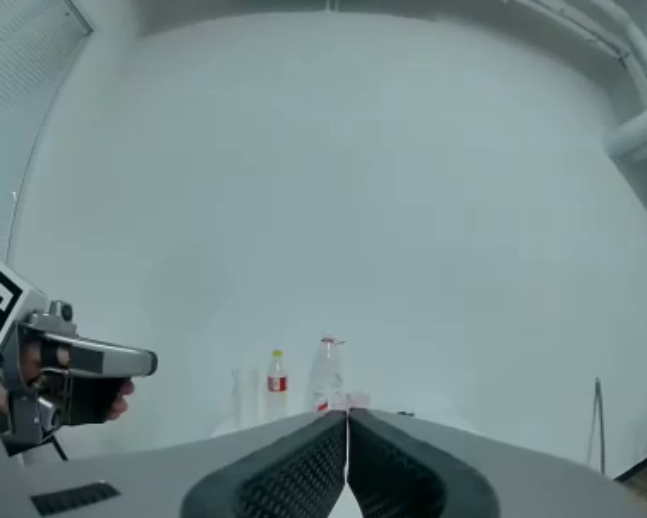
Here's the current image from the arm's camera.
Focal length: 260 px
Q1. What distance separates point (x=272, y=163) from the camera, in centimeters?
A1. Approximately 96.5 cm

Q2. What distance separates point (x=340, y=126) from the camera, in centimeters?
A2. Approximately 98.8 cm

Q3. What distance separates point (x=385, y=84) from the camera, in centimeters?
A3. Approximately 102.7 cm

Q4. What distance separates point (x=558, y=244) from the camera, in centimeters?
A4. Approximately 87.7 cm

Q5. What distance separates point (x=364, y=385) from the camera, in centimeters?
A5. Approximately 81.2 cm

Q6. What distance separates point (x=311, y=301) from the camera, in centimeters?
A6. Approximately 86.9 cm

